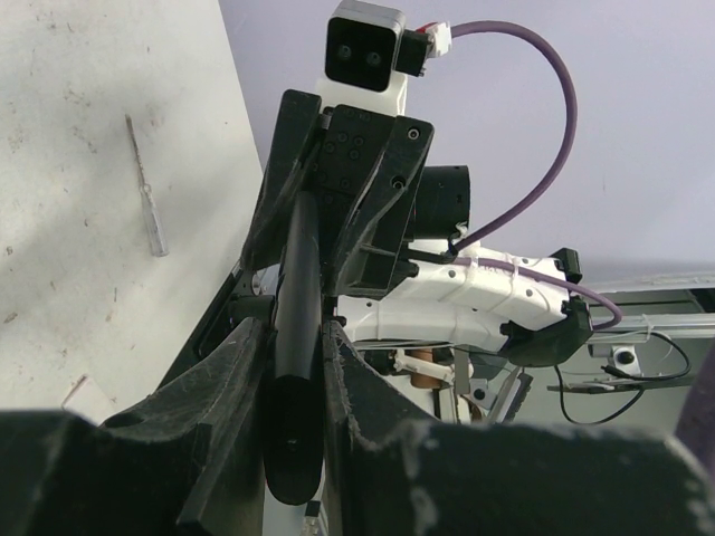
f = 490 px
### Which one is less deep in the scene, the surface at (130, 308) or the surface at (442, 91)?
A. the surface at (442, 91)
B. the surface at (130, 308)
B

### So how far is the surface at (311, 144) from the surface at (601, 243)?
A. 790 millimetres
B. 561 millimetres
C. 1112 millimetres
A

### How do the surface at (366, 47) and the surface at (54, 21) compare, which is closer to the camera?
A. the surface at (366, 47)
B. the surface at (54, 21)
A

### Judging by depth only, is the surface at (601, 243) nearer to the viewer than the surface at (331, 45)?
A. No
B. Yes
A

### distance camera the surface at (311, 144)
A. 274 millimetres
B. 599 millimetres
A

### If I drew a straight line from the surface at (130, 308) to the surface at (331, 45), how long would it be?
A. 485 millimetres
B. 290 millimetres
B

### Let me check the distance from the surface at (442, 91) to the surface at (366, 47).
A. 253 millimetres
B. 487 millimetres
B

